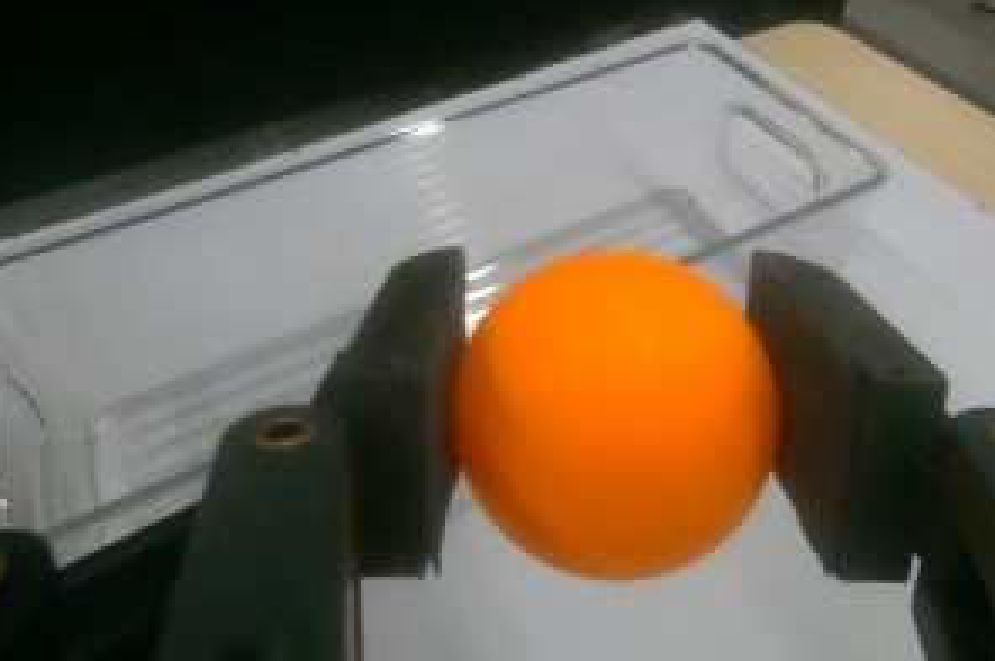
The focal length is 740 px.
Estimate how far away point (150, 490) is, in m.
0.15
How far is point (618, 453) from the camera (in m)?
0.07
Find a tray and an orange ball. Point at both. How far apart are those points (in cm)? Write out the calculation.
Tray: pixel (163, 322), depth: about 24.0 cm
Orange ball: pixel (615, 389), depth: about 7.5 cm
Gap across the image: about 13.1 cm
Depth gap = 24.0 - 7.5 = 16.5 cm
Total distance = sqrt(gap across the image^2 + depth gap^2) = sqrt(13.1^2 + 16.5^2) = 21.1 cm
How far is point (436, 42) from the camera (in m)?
1.22
